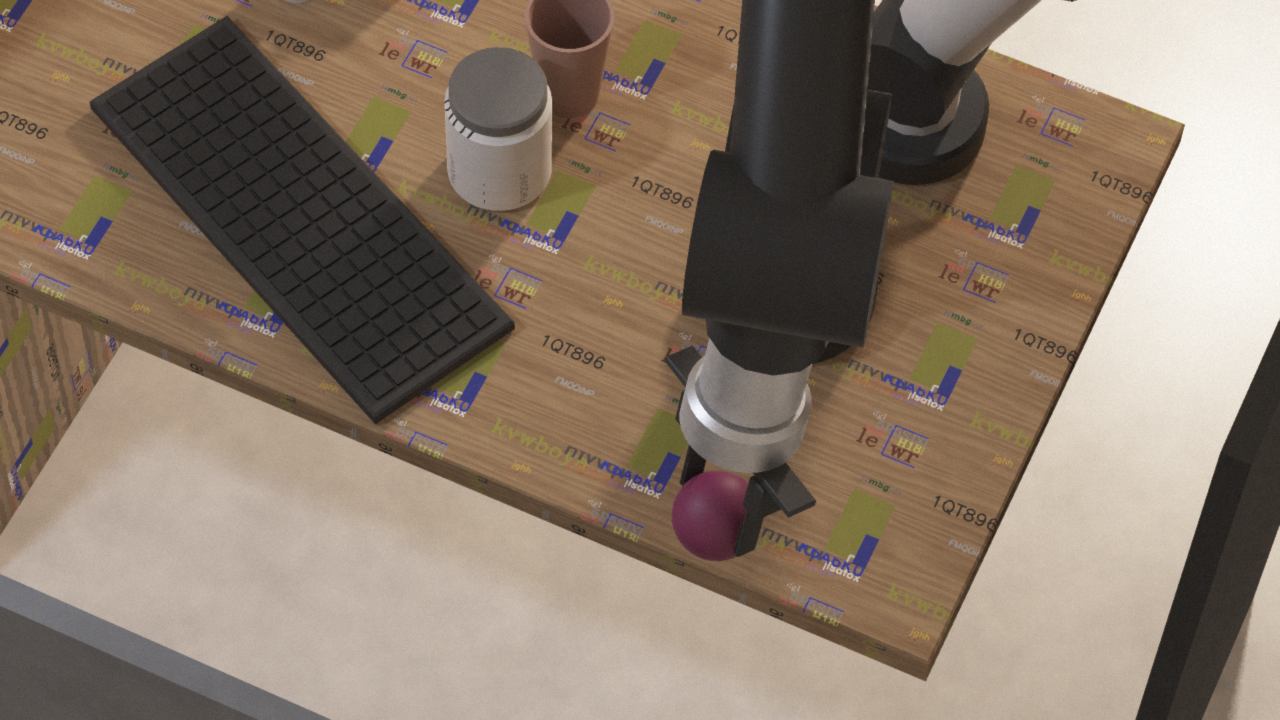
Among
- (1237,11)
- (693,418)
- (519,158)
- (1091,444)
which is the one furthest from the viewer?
(1237,11)

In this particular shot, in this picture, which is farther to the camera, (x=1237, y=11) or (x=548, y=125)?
(x=1237, y=11)

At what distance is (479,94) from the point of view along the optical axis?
271.2 centimetres

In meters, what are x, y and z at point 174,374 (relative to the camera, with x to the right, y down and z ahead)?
(-0.440, 0.014, 3.494)

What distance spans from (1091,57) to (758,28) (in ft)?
5.525

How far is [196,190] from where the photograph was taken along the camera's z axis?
2.778 m

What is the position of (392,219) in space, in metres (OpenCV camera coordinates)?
(-0.185, -0.105, 2.768)

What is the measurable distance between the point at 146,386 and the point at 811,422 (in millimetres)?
979

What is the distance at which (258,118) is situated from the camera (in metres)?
2.813

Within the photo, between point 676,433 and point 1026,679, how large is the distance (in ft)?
2.505

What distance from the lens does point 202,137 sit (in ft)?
9.206

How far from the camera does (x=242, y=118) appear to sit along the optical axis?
110.72 inches

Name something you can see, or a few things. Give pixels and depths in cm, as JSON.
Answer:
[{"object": "cup", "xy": [570, 50], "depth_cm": 274.9}, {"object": "ball", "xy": [710, 514], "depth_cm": 228.2}]

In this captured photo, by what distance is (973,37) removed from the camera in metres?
2.657

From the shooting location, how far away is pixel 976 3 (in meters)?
2.618

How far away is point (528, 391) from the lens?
106.84 inches

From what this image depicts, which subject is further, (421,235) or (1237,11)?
(1237,11)

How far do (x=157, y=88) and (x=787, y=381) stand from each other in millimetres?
836
